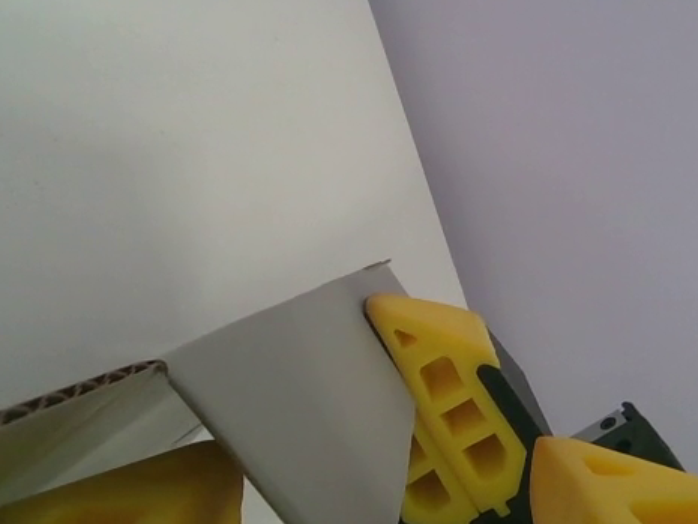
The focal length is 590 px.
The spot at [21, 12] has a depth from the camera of 26.7 centimetres.
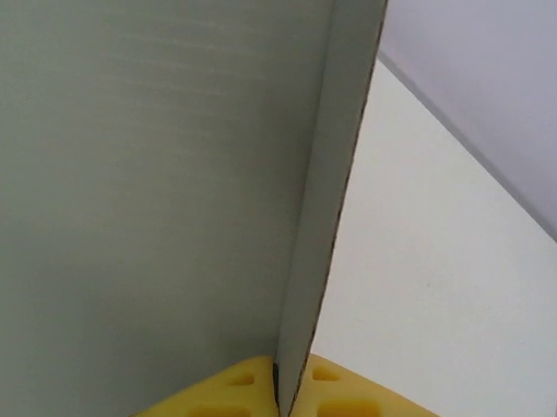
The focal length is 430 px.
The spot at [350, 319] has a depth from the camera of 33.2 centimetres.
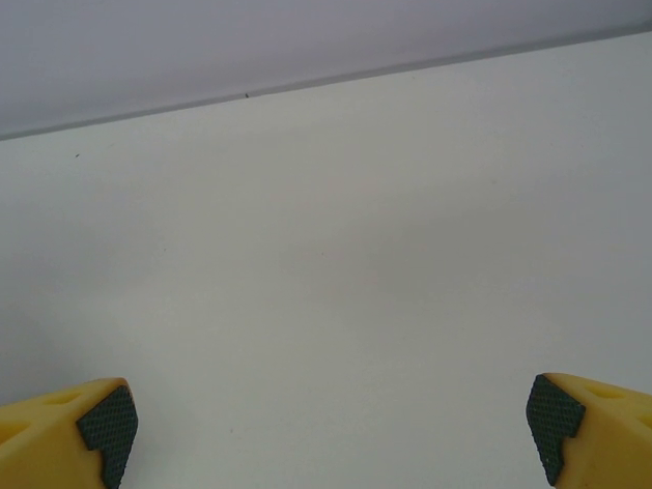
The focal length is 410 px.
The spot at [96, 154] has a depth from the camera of 46.6 centimetres.
